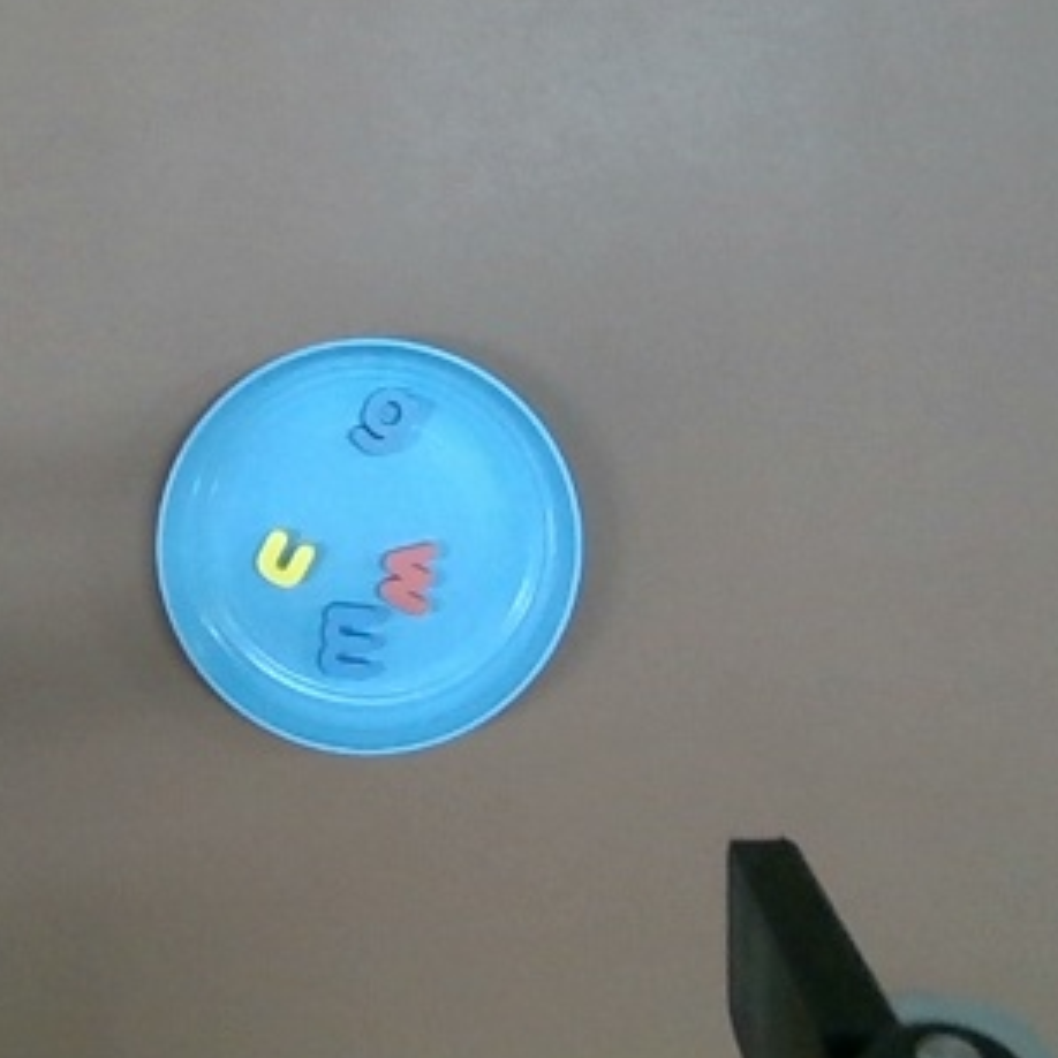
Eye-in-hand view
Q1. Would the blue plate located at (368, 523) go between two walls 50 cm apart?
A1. Yes

